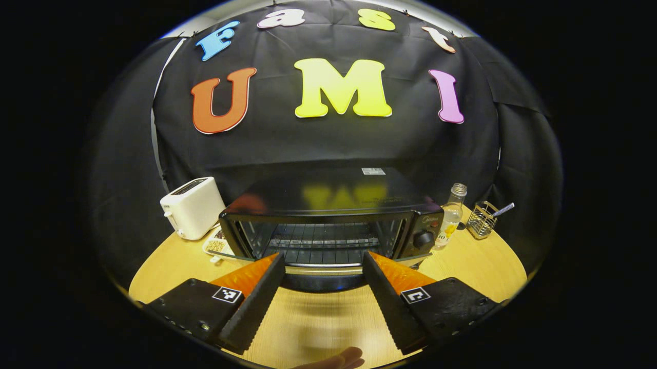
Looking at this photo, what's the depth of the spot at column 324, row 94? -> around 18.6 in
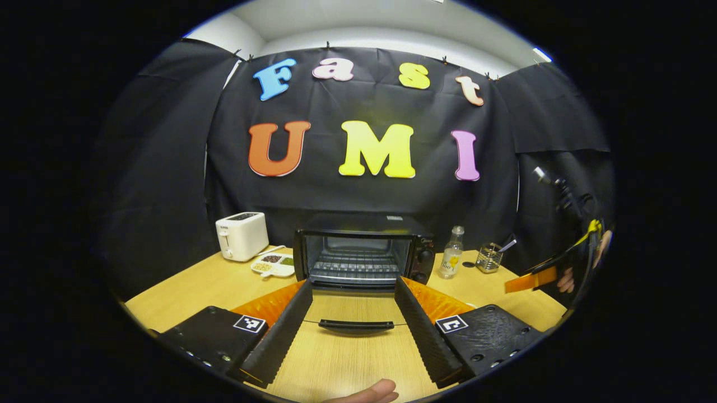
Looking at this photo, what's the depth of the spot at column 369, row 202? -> around 30.0 in
